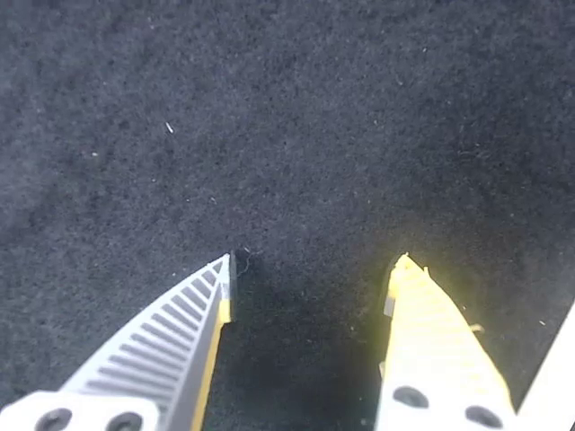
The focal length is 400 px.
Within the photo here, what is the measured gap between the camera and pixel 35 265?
0.12 metres

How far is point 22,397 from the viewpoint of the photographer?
12.6cm

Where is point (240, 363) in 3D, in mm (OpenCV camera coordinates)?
(-15, 48, 131)

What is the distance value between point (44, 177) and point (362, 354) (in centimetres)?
11.2

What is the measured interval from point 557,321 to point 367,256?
0.230 ft

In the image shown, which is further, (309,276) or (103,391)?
(309,276)

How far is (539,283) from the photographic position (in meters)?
0.14

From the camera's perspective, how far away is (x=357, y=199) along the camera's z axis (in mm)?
128

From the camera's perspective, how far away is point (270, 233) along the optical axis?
127 mm

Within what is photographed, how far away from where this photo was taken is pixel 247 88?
12.1 cm

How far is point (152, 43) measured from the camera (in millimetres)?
117

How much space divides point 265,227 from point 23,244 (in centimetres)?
7.2

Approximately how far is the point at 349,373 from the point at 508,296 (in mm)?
59

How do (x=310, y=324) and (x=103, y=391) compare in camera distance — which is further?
(x=310, y=324)

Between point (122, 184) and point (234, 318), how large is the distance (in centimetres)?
5.2

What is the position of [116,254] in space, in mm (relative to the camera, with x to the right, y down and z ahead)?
(-52, 12, 124)

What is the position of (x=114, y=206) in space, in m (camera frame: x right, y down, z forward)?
(-0.052, -0.003, 0.122)

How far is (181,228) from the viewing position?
12.4cm

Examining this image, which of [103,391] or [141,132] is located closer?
[103,391]

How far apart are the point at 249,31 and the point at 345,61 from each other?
30 mm

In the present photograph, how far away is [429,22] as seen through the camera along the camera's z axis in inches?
4.84
